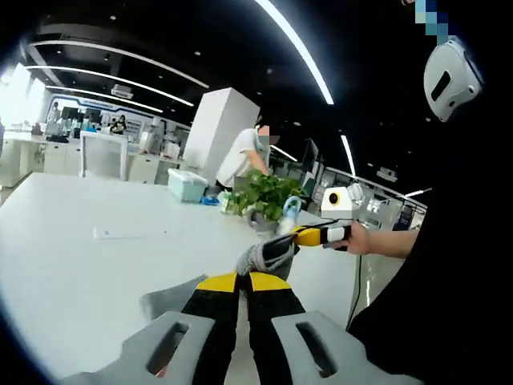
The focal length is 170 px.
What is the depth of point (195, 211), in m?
0.791
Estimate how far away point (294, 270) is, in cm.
52.0
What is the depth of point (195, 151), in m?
3.621
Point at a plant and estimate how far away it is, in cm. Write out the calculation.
Pixel: (264, 192)
Edges: (262, 212), (271, 175)
Apparent span = √((271 - 262)² + (212 - 175)²) = 38 px
True span ≈ 19.5 cm
Distance = focal length · true span / apparent span = 170 · 19.5 / 38 = 87.2 cm
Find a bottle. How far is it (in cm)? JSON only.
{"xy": [287, 220], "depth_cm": 81.4}
